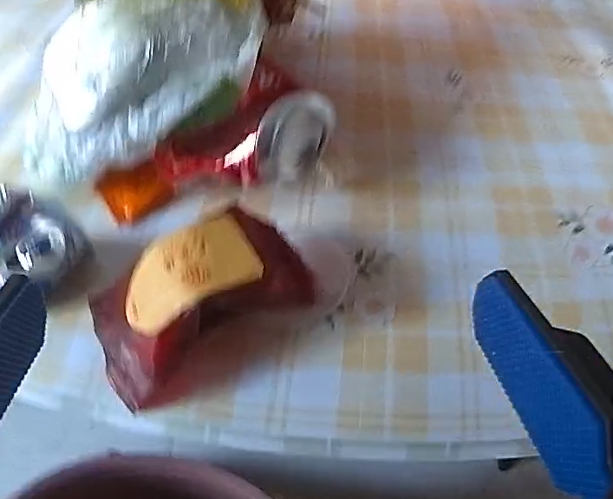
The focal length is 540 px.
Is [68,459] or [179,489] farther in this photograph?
[68,459]

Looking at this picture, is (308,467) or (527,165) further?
(308,467)

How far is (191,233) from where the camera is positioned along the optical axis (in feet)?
0.94

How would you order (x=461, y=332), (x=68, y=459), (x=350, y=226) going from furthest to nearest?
(x=68, y=459) → (x=350, y=226) → (x=461, y=332)

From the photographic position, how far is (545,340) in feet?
0.30

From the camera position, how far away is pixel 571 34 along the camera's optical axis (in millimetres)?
532

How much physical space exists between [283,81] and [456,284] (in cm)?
19.2

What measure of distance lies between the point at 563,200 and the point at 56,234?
36.4 cm

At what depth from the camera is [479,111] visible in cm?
44.6

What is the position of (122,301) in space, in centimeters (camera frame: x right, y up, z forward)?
(-10.5, -3.3, 29.8)

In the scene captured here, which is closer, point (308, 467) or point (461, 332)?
point (461, 332)

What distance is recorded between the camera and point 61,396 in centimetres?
28.6

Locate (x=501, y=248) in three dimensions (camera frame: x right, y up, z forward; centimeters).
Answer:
(13.4, -0.4, 35.3)

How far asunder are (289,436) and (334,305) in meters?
0.09

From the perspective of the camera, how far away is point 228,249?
28.2 centimetres

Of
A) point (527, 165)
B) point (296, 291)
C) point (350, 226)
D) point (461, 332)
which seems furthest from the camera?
point (527, 165)

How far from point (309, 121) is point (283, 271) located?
0.326 ft

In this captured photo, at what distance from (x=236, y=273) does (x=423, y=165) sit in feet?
0.65

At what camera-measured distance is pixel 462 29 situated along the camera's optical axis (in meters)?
0.53

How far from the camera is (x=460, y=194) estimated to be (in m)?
0.39

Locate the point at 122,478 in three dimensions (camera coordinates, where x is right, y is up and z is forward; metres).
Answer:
(-0.134, -0.184, 0.371)

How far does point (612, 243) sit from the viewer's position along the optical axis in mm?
351

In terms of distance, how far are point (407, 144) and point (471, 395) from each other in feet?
0.69
